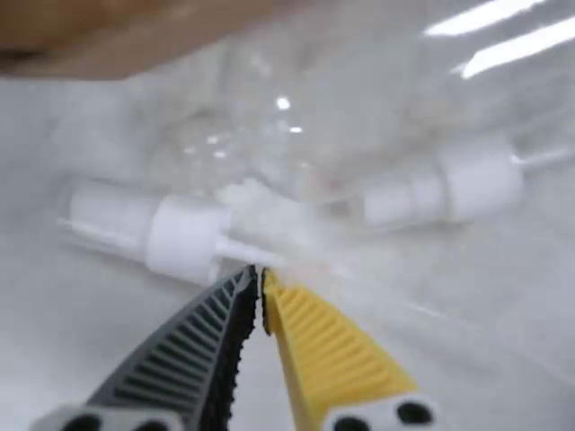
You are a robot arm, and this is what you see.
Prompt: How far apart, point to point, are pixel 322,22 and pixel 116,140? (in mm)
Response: 67

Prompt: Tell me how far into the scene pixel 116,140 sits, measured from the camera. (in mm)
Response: 117

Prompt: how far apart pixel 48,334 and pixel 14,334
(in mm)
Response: 11

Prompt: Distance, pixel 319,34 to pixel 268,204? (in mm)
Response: 50

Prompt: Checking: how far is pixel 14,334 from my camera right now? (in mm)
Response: 131

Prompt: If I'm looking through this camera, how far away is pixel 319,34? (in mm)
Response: 113

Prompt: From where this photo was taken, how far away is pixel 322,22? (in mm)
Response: 112

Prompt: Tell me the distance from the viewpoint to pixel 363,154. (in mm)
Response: 121

